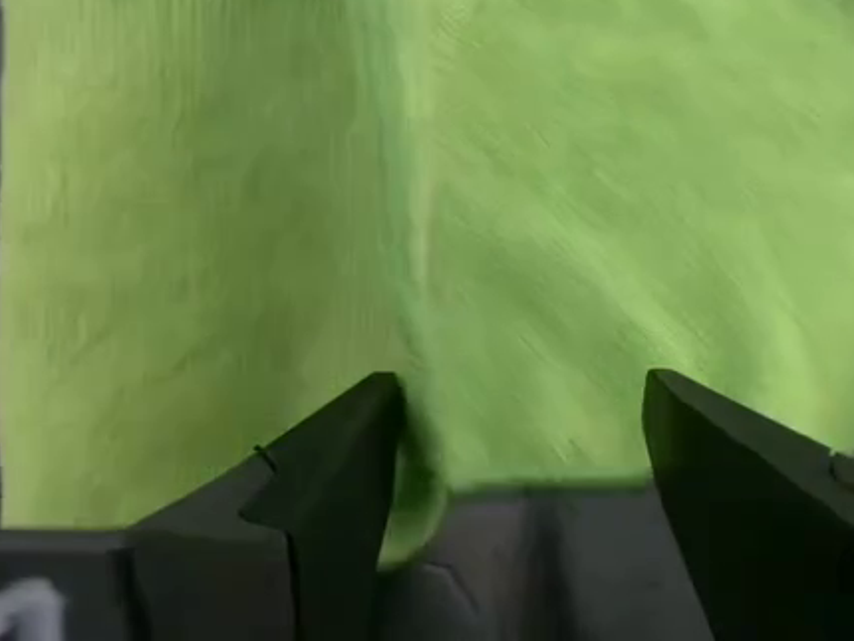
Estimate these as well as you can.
* **shift to point the fingers at the green towel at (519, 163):** Right 1cm, up 3cm.
* **the green towel depth value:** 17cm.
